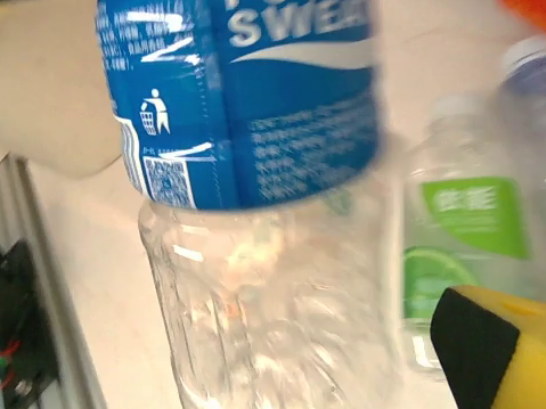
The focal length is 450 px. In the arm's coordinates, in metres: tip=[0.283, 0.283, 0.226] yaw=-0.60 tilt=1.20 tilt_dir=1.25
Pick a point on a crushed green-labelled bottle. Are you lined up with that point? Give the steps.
Crushed green-labelled bottle: pixel (471, 220)
Where the gripper would land, going straight down: (444, 408)
Error right in the picture ≈ 0.045 m
Error up in the picture ≈ 0.072 m
Picture right, in the arm's axes = (cos(yaw), sin(yaw)) = (cos(-0.60), sin(-0.60)) = (0.825, -0.565)
Picture up, in the arm's axes = (-sin(yaw), cos(yaw)) = (0.565, 0.825)
Move = error right · picture right + error up · picture up = 0.045 · (0.825, -0.565) + 0.072 · (0.565, 0.825) = (0.078, 0.034) m
New position = tip + move = (0.283, 0.283) + (0.078, 0.034) = (0.361, 0.317) m
Distance to move = √(0.078² + 0.034²) = 0.085 m
Lined up (within 0.02 m)? 0.085 ≥ 0.02, so no
